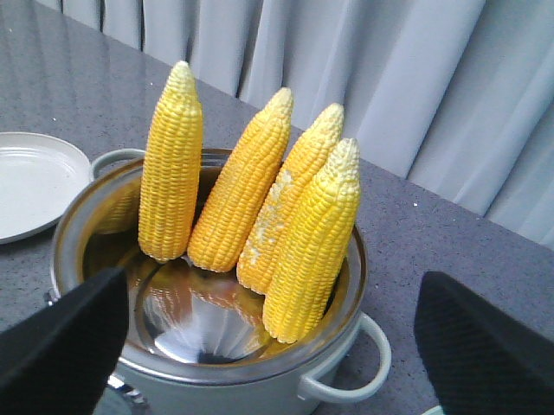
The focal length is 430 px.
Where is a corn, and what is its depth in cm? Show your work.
Position in the image: (235, 186)
Endpoints: (204, 269), (286, 88)
Span in the image = √((286 - 204)² + (269 - 88)²) = 199 px
Real span ≈ 18.3 cm
Distance = focal length · real span / span in the image = 430 · 18.3 / 199 = 39.5 cm
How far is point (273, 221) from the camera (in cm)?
37.4
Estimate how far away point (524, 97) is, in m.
0.53
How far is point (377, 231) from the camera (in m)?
0.58
